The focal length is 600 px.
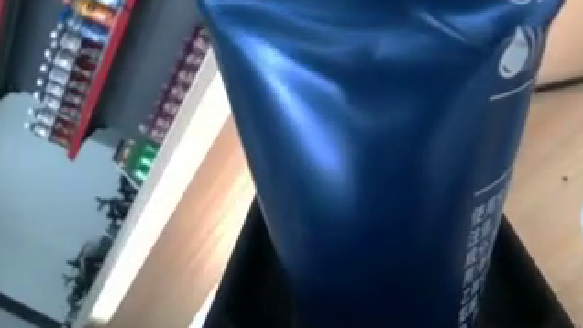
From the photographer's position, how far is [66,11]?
2109 millimetres

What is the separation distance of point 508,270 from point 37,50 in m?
2.404

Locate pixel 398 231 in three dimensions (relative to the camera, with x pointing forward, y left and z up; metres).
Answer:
(0.060, -0.011, -0.007)

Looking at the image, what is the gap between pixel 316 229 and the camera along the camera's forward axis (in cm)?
6.2

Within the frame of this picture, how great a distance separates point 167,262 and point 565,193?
17.84 inches

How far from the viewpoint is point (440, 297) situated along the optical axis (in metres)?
0.066

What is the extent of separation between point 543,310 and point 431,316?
0.079ft

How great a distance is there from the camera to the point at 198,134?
420 millimetres

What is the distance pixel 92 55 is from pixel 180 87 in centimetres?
34.6

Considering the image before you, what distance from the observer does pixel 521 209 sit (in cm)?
34.2

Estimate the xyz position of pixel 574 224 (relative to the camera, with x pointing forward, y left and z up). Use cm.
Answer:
(29.7, -14.5, -3.1)

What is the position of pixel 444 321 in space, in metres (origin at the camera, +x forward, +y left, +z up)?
(0.068, -0.018, -0.018)

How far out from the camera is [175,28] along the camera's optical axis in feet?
6.900

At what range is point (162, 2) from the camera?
205.7cm

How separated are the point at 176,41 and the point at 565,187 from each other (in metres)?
1.946

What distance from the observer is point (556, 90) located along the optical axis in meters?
0.353

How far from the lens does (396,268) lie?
0.207 ft

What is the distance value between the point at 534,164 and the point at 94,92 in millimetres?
2086
